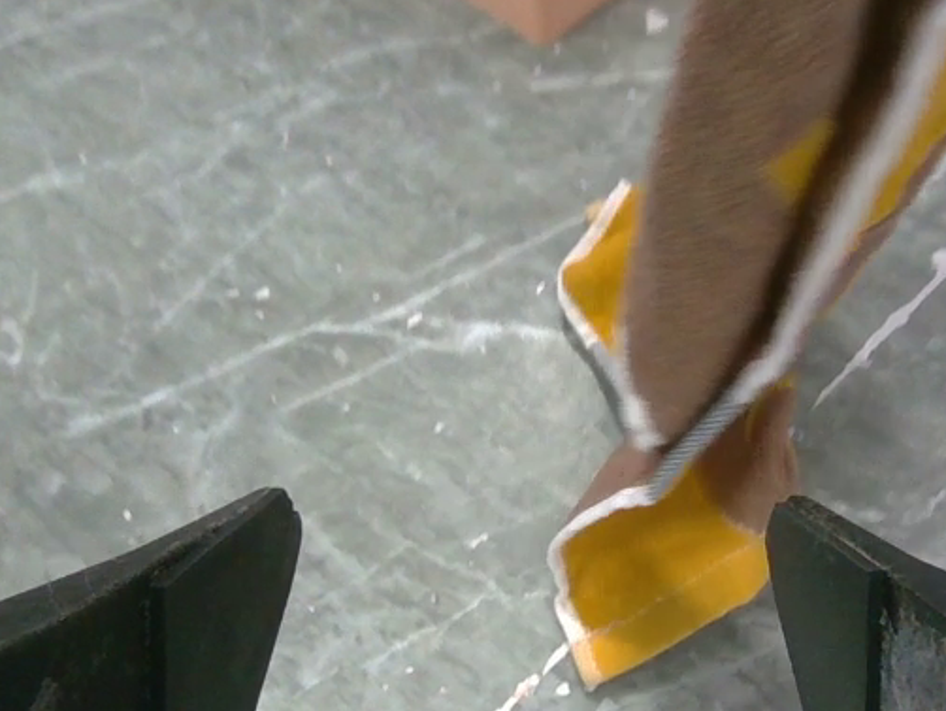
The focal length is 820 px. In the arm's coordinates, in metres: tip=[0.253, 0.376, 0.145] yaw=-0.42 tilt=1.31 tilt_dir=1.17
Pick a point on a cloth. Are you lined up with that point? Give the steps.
Cloth: pixel (839, 63)
Spot straight below the gripper: (578, 643)
Offset right in the picture ~ 0.052 m
Offset up in the picture ~ 0.054 m
Picture right, in the arm's axes = (cos(yaw), sin(yaw)) = (cos(-0.42), sin(-0.42)) = (0.913, -0.408)
Picture up, in the arm's axes = (-sin(yaw), cos(yaw)) = (0.408, 0.913)
Move = offset right * picture right + offset up * picture up = 0.052 * (0.913, -0.408) + 0.054 * (0.408, 0.913) = (0.070, 0.028) m
New position = tip + move = (0.253, 0.376) + (0.070, 0.028) = (0.323, 0.404) m
Length of the move = sqrt(0.070**2 + 0.028**2) = 0.075 m
Lined up (within 0.02 m)? 0.075 >= 0.02, so no
